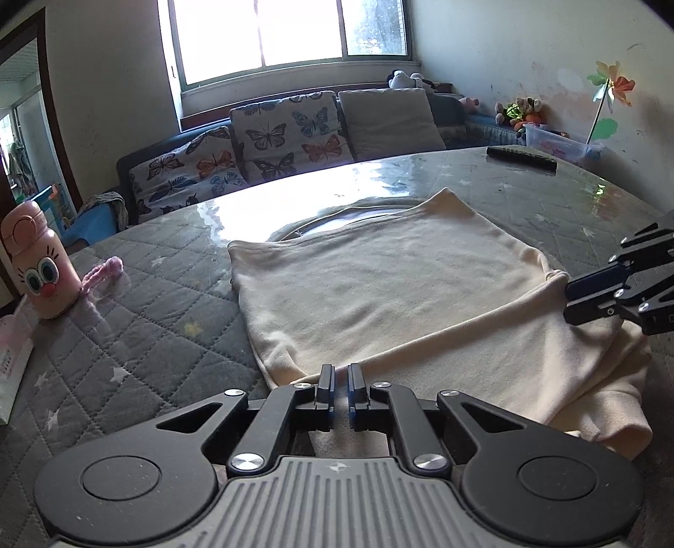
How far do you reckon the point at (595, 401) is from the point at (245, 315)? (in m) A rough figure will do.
0.26 m
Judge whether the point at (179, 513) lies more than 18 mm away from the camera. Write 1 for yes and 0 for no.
1
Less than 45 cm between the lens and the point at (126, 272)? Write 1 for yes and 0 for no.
1
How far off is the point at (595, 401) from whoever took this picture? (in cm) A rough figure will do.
14 cm
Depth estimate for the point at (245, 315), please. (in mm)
245 mm
